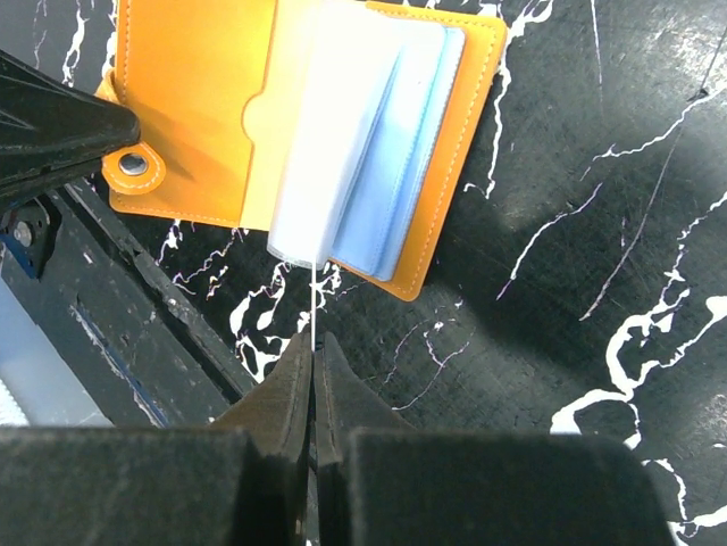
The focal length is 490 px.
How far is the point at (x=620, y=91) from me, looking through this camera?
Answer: 162 mm
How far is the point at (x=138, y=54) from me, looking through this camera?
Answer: 180 mm
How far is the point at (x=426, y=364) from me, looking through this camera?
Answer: 216 mm
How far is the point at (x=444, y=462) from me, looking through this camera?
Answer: 33 mm
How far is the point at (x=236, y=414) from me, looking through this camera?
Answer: 82 mm
